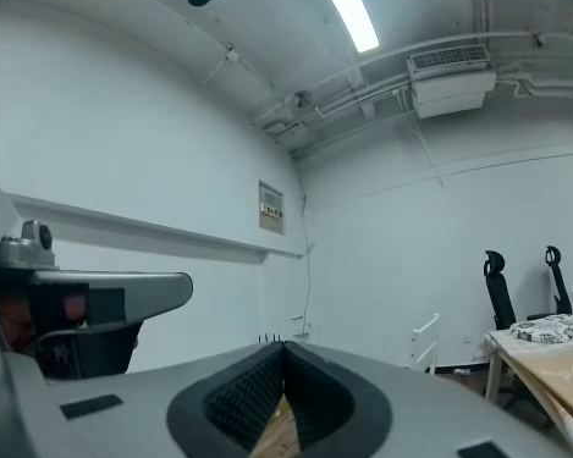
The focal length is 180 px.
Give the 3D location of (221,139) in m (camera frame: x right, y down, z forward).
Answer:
(-0.575, -0.816, 1.573)

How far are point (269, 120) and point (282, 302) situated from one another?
6.842 feet

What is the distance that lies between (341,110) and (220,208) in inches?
68.87

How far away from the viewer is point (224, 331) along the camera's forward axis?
1.287m

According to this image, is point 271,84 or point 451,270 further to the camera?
point 271,84

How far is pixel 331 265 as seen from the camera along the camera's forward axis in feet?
6.969

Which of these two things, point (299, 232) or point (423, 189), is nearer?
point (423, 189)

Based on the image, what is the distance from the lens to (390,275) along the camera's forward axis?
5.637ft

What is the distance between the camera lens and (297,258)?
7.318ft

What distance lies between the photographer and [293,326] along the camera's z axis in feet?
6.096

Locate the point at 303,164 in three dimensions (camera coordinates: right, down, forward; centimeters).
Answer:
(25.1, -96.2, 270.6)

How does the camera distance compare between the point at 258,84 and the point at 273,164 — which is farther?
the point at 273,164

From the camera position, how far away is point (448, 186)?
5.087ft

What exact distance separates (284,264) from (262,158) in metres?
1.200

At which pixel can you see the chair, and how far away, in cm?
[428,338], 58.8 cm

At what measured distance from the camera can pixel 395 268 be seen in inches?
67.20

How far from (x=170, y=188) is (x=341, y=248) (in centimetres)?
179.4

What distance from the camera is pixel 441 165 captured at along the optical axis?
1.626 metres
